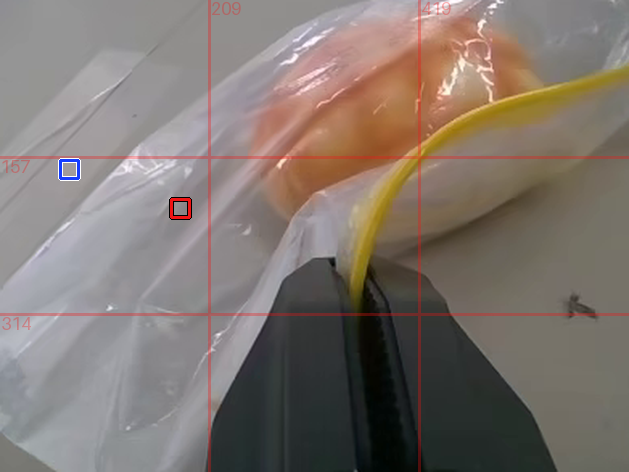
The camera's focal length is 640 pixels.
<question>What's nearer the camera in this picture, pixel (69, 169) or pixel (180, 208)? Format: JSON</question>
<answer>{"answer": "pixel (180, 208)"}</answer>
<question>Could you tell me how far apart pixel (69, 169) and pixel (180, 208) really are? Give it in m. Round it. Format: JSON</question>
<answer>{"answer_m": 0.08}</answer>
